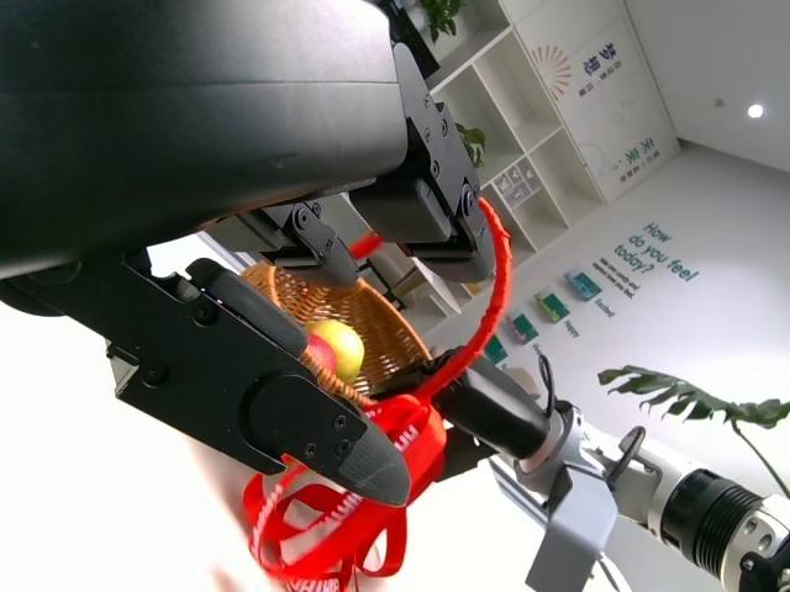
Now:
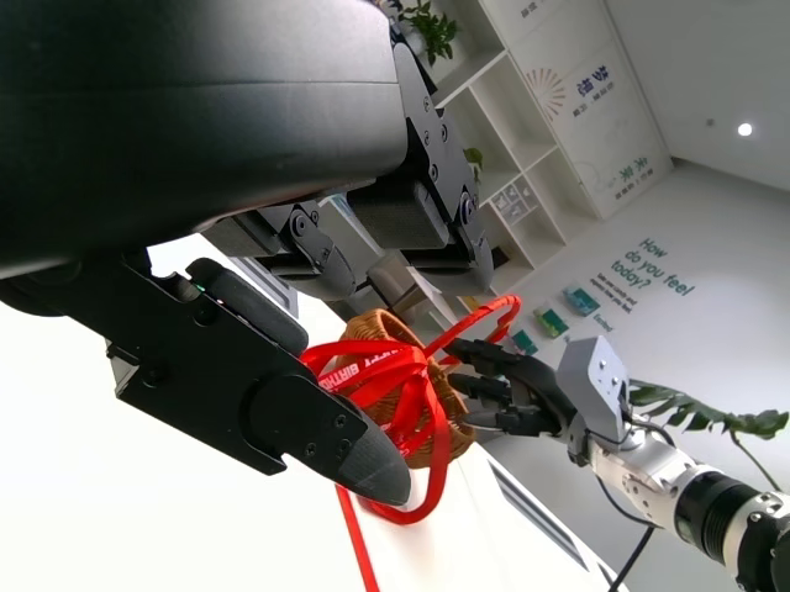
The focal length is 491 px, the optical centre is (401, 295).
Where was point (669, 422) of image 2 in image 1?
[670, 411]
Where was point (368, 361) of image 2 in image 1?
moved
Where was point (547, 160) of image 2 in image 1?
[551, 142]
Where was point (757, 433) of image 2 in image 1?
[759, 422]
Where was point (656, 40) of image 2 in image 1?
[666, 16]
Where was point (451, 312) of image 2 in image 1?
[451, 295]
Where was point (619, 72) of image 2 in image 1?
[626, 50]
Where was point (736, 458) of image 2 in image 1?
[736, 448]
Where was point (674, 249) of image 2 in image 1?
[678, 234]
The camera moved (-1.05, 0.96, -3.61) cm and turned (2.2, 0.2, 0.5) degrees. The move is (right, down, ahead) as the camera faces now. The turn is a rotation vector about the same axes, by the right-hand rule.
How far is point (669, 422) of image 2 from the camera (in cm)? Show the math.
Same point in image 1: (670, 411)
Lens distortion: small
Corrected for the turn = (670, 411) rotated by (-2.2, -0.2, -0.5) degrees = (671, 428)
Parallax in y = 428 - 422 = 6 px, too small to triangulate
Depth ≈ 167.9 cm
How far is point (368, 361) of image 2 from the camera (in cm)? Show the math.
Same point in image 1: it moved, so can't triangulate
Depth ≈ 45.6 cm
